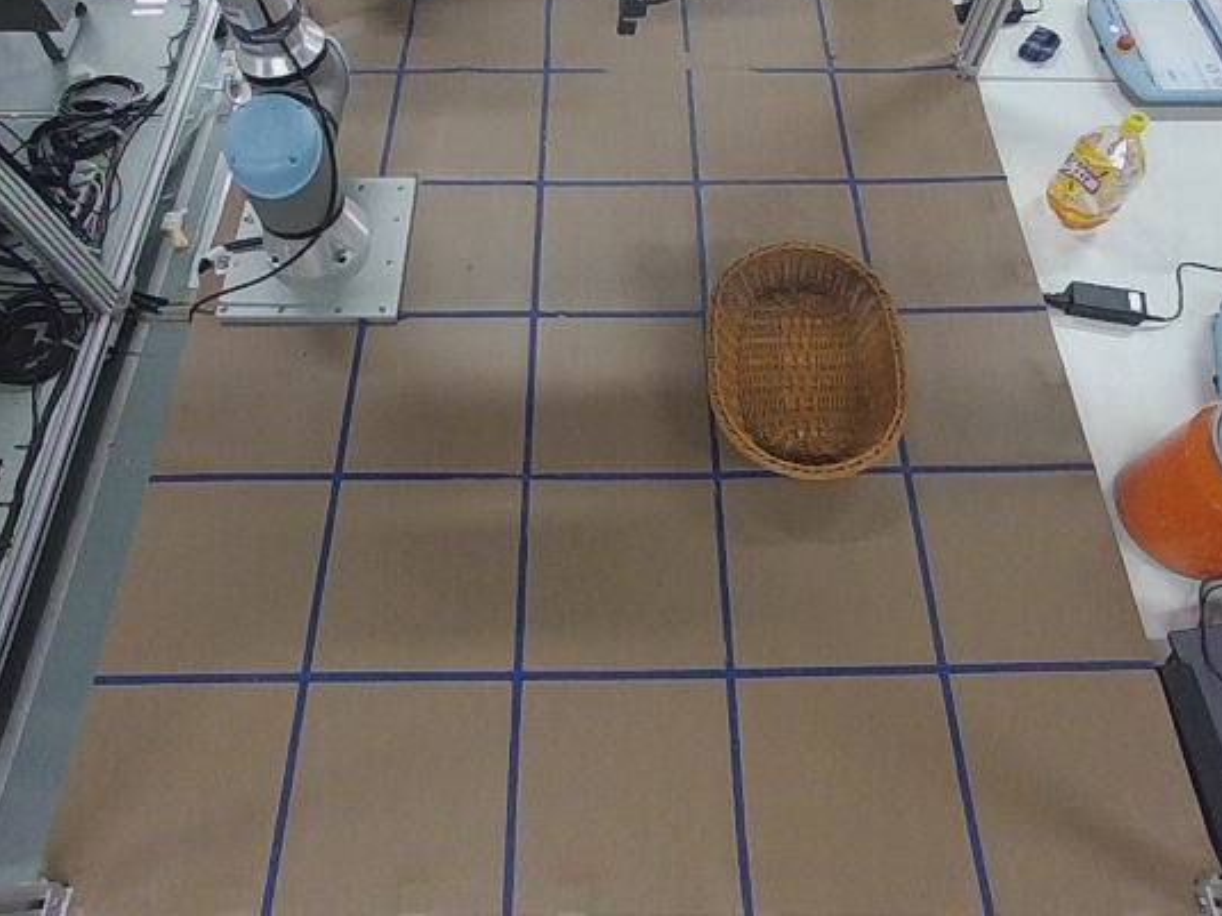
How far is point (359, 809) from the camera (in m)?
0.881
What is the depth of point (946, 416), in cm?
109.5
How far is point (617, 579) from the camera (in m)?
1.000
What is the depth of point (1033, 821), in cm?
87.0
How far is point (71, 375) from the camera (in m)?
1.871
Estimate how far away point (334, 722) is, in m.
0.925
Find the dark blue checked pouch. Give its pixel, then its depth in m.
(1042, 42), 1.523 m
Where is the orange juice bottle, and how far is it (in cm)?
(1102, 172), 126.1 cm
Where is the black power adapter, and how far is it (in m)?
(1104, 302), 1.253 m
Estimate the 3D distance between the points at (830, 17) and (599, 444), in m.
0.916
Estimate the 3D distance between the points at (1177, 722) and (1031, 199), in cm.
80.7
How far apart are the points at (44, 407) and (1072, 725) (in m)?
2.011
